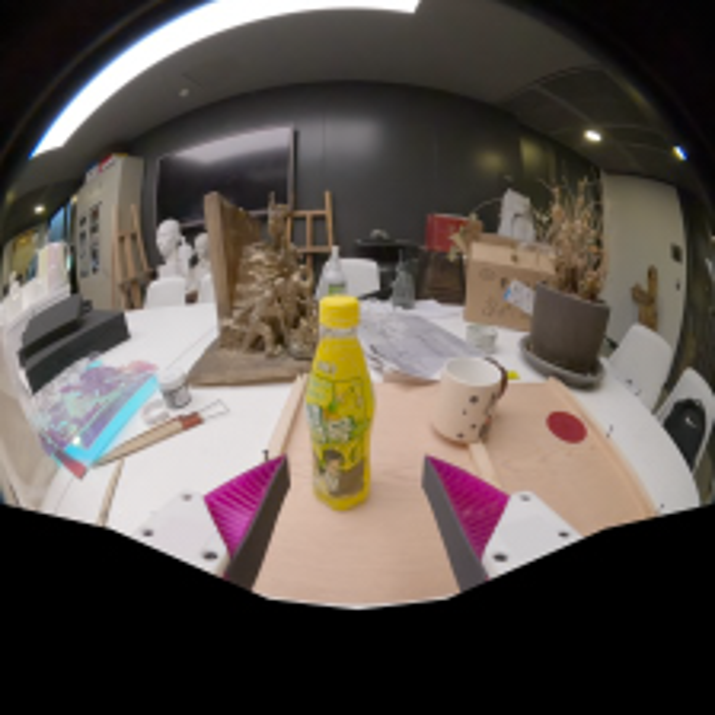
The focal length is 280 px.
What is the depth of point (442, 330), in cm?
75.8
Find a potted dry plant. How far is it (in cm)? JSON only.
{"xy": [569, 317], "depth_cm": 47.6}
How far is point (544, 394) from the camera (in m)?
0.486
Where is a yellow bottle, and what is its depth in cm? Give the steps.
Pixel: (339, 397)
Edge pixels: (308, 403), (371, 403)
Size in pixels = 371 - 308 = 63 px
Actual size ≈ 5.3 cm
Depth = focal length × actual size / size in pixels = 280 × 5.3 / 63 = 23.6 cm
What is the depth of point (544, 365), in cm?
52.9
